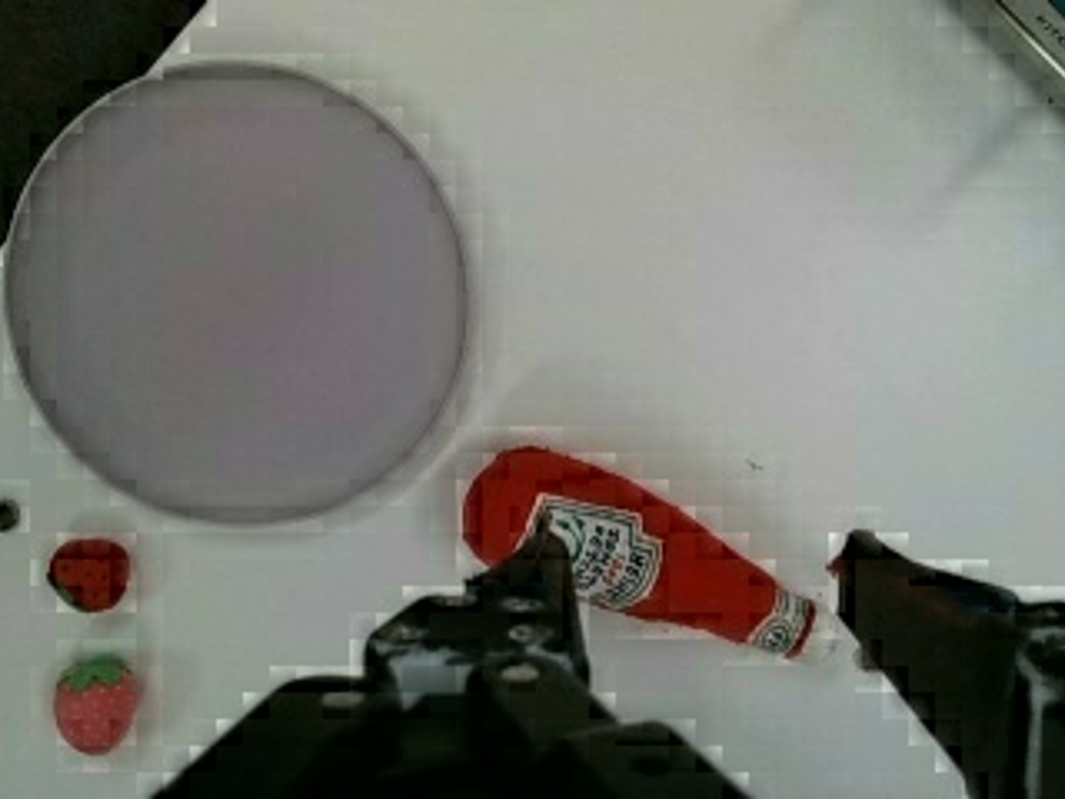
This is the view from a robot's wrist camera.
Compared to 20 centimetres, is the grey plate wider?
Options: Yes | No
Yes
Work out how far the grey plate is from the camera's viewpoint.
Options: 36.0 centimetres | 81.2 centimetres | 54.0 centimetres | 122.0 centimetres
54.0 centimetres
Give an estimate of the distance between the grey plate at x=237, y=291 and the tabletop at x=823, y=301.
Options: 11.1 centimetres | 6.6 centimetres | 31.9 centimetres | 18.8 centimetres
31.9 centimetres
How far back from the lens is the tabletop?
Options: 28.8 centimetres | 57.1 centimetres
57.1 centimetres
